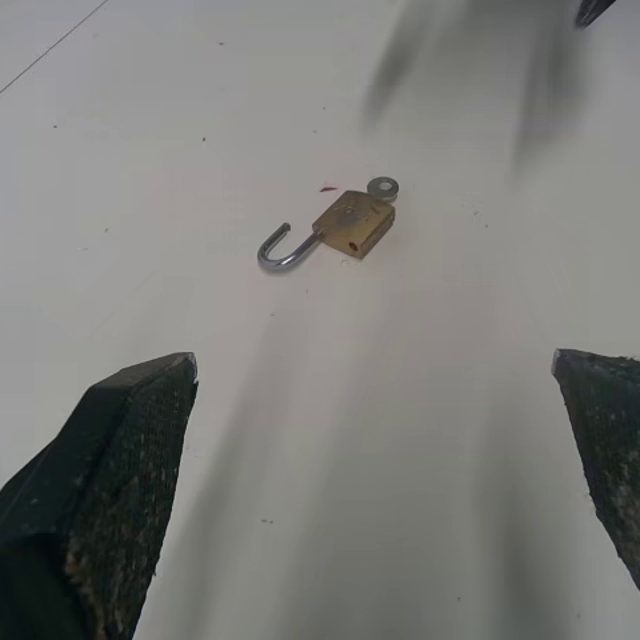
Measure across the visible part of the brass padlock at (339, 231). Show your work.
True size ~ 5.3 cm
Edge pixels: (265, 270), (392, 205)
Apparent size = sqrt((392 - 265)**2 + (270 - 205)**2) = 143 px
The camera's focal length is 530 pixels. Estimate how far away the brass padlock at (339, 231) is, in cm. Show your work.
Distance = focal length * true size / apparent size = 530 * 5.3 / 143 = 19.6 cm
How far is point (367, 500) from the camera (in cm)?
14.5
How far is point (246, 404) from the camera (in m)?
0.166
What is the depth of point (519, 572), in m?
0.128
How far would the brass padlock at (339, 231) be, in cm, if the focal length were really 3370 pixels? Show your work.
Distance = focal length * true size / apparent size = 3370 * 5.3 / 143 = 124.9 cm
